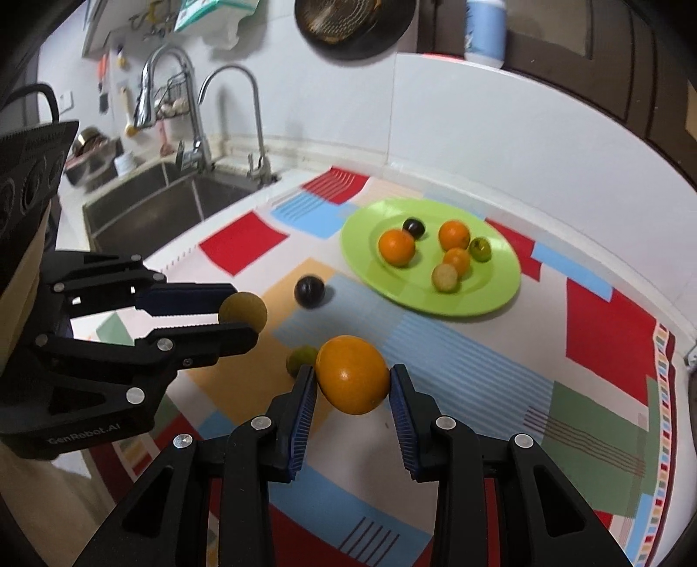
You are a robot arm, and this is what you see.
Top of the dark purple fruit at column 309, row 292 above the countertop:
0.025 metres.
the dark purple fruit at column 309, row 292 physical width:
0.027 metres.
